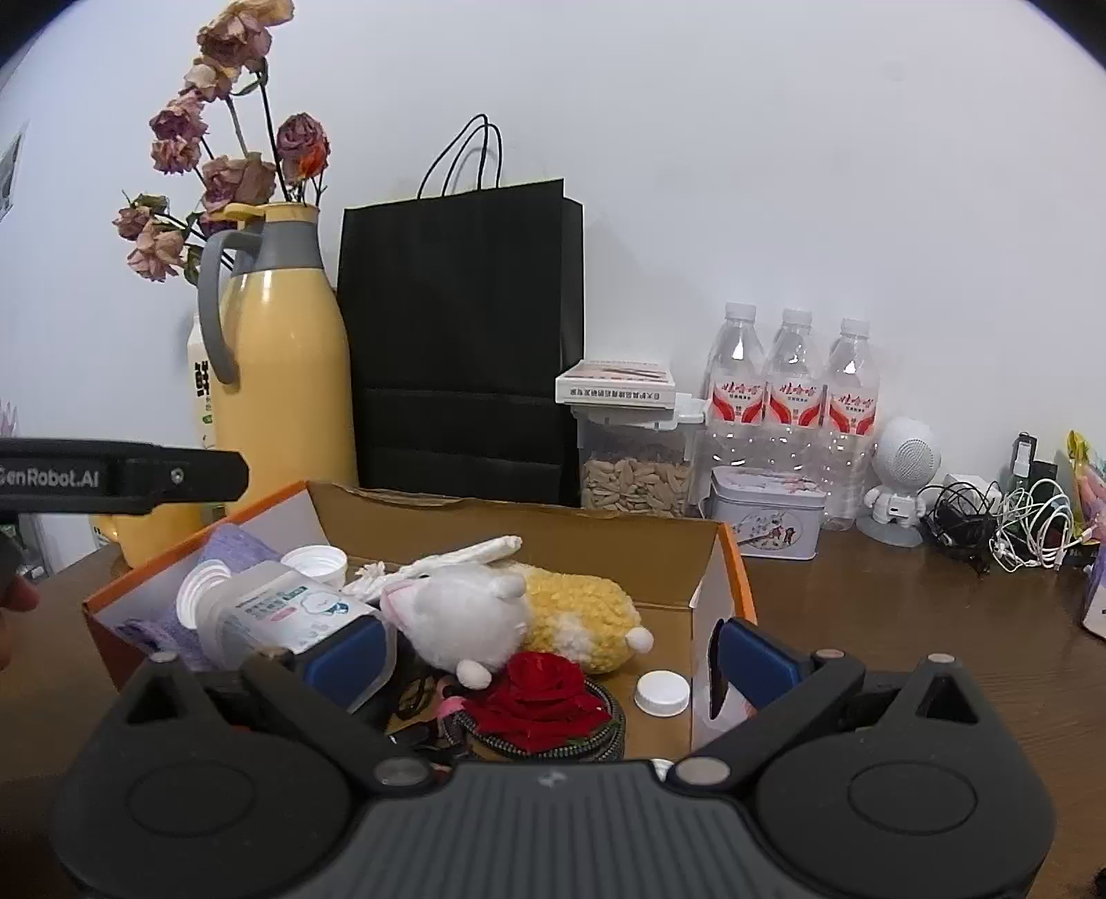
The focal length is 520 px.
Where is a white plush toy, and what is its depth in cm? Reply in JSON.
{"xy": [462, 616], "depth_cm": 20.0}
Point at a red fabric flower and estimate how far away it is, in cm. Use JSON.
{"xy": [539, 703], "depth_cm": 20.1}
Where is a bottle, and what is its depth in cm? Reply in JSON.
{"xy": [850, 369], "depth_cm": 45.0}
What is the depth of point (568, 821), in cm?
4.8
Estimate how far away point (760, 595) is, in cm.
37.3
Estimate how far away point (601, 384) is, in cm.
40.1
